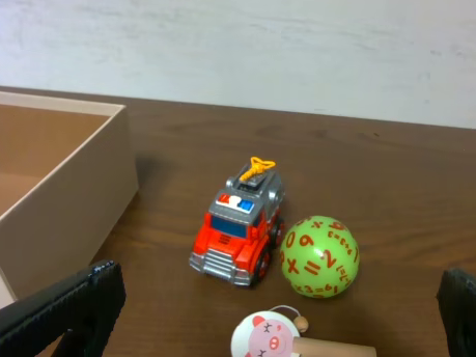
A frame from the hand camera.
Q1. If the robot shifts sideways to the camera's right, does it go toward or away from the green ball?
A: away from
B: toward
A1. B: toward

Q2. Scanning this image left to right, as in English, would you reach the green ball before or after the centre?
A: after
B: before
A2. A: after

